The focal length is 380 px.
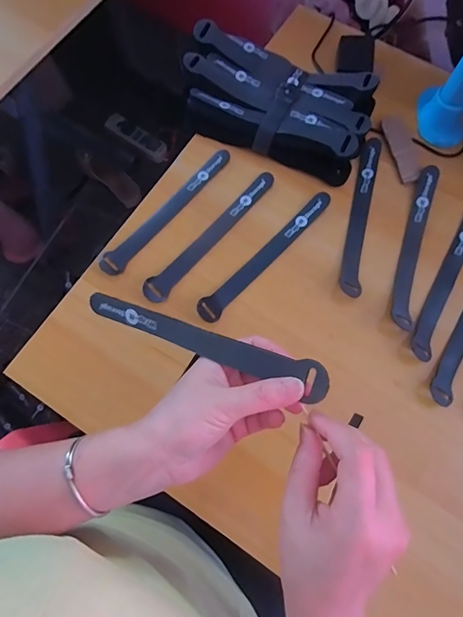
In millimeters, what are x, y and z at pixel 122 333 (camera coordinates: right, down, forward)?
(-115, 27, 398)

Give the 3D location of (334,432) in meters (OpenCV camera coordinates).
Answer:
(0.061, 0.073, 0.222)

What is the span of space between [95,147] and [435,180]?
851 millimetres

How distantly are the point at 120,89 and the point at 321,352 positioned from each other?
1.01 metres

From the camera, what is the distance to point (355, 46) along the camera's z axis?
50.0 cm

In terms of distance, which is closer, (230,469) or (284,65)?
(230,469)

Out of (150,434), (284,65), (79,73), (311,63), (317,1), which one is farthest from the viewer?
(79,73)

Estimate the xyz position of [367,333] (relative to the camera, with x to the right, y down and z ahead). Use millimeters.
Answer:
(141, 26, 393)

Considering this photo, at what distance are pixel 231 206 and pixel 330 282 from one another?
14.1 cm

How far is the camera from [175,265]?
408 millimetres

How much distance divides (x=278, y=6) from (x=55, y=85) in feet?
2.03

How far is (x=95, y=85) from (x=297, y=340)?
98.6 cm

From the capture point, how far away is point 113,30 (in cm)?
95.9

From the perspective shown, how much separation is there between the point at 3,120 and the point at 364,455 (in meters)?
1.08

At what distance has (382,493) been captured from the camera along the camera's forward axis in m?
0.21

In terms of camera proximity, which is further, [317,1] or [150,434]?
[317,1]

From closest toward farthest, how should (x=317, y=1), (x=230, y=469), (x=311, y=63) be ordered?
(x=230, y=469) → (x=311, y=63) → (x=317, y=1)

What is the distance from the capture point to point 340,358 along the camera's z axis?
0.38 meters

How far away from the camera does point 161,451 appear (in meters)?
0.24

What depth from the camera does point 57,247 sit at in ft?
2.68

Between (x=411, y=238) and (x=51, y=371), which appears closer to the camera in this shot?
(x=51, y=371)

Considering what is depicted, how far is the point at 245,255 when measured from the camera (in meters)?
0.41

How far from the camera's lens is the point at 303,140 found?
1.380 ft
